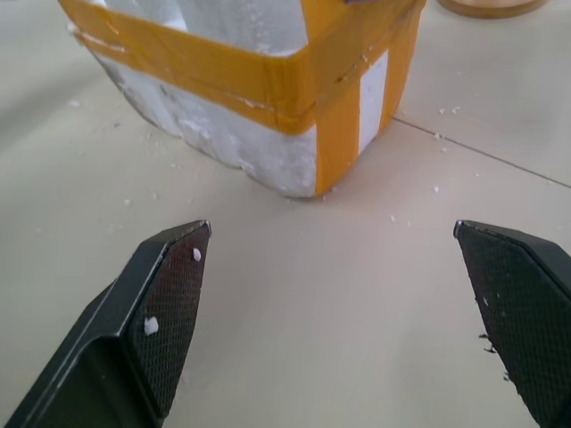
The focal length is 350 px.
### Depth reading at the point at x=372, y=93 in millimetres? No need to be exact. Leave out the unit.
255

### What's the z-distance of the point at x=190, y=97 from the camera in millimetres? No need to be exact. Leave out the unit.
250

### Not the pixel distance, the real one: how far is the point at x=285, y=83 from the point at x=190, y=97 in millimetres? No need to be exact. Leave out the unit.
105

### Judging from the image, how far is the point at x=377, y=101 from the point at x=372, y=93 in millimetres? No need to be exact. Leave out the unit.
16

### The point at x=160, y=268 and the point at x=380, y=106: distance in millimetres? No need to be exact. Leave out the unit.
251

